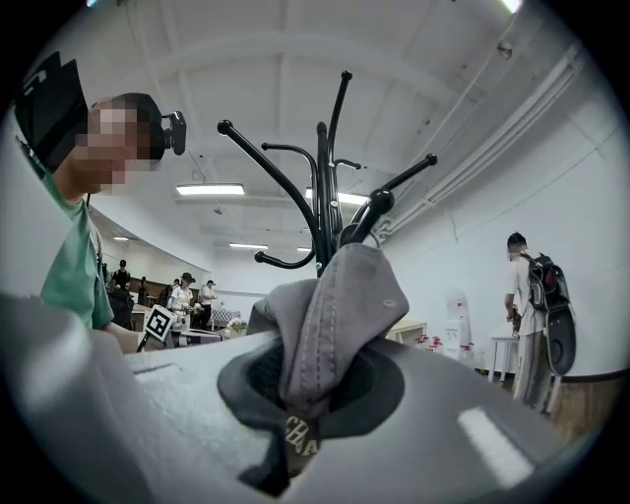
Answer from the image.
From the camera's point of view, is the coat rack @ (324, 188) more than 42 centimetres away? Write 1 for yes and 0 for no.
0
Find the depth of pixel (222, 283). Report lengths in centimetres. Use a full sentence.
Relative to the camera, pixel (222, 283) sits at a depth of 496.2 centimetres.
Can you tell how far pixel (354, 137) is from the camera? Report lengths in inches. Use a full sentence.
From the viewpoint of this photo, pixel (354, 137) is 84.4 inches away.
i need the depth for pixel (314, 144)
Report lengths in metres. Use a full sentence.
The estimated depth of pixel (314, 144) from the camera is 2.301 metres.
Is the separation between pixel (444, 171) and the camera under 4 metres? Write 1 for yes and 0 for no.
1
